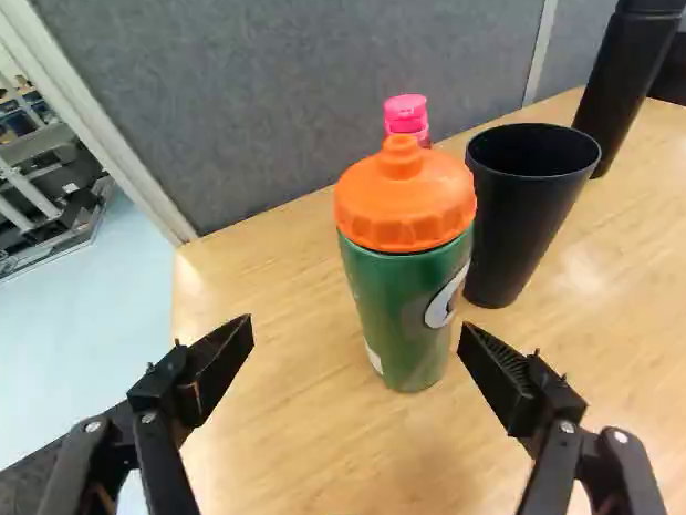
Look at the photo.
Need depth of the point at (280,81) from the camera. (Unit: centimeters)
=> about 42.8 cm
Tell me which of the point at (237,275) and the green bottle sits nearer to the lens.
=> the green bottle
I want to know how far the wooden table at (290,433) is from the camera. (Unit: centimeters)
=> about 24.0 cm
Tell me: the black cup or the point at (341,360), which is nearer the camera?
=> the black cup
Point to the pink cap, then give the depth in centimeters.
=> (406,114), 28.9 cm
